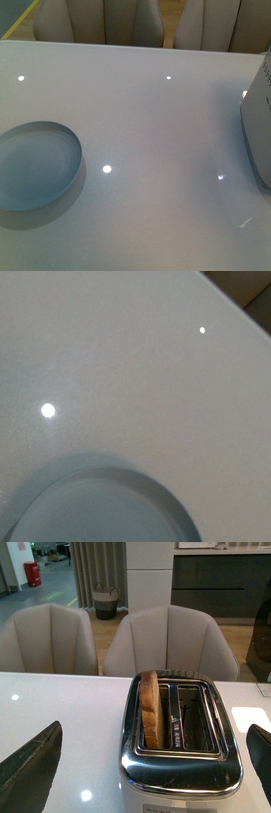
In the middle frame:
Pixel 3,293 or pixel 265,297, which one's closer?
pixel 3,293

Pixel 259,431 or pixel 106,380, which one's closer?
pixel 106,380

Pixel 116,460 or pixel 199,445, which one's closer?
pixel 116,460

Length of the straight line joining pixel 199,445 and pixel 114,421? Use inches. Round it.
5 inches

Camera distance of pixel 114,421? Use inches. Round it.
16 inches

How far is pixel 106,380 away from pixel 259,431? Use inches. Round it.
9 inches

How far is pixel 3,293 from pixel 265,297? Use inches. Round it.
21 inches

